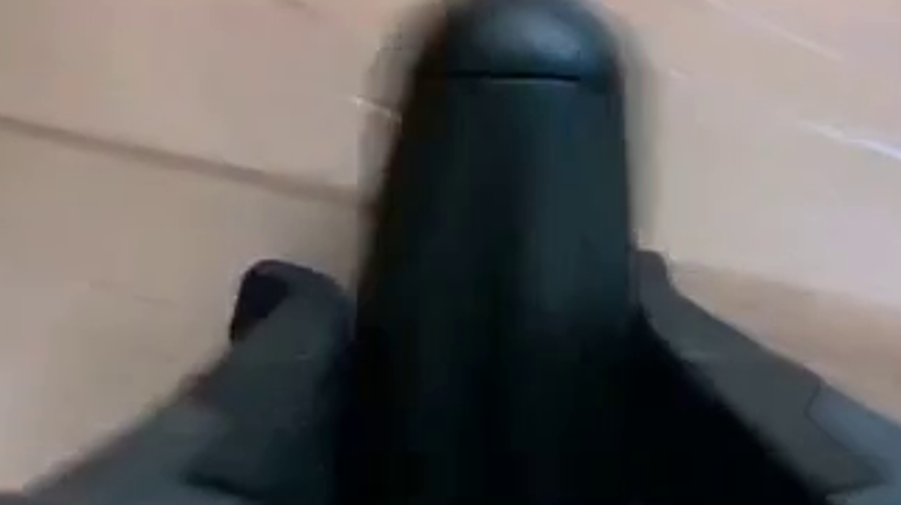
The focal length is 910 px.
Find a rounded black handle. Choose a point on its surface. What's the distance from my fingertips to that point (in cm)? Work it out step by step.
Where the fingertips would meet: pixel (491, 316), depth ≈ 11.0 cm
Rounded black handle: pixel (492, 291), depth ≈ 8.2 cm
Forward = object depth - fingertip depth = 8.2 - 11.0 = -2.8 cm
Right of the fingertips ≈ -0.2 cm
Down from the fingertips ≈ -0.7 cm
Distance = √(forward² + right² + down²) = √((-2.8)² + (-0.2)² + (-0.7)²) = 2.9 cm
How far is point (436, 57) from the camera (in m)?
0.086
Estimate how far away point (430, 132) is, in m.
0.085
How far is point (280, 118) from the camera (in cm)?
10.7
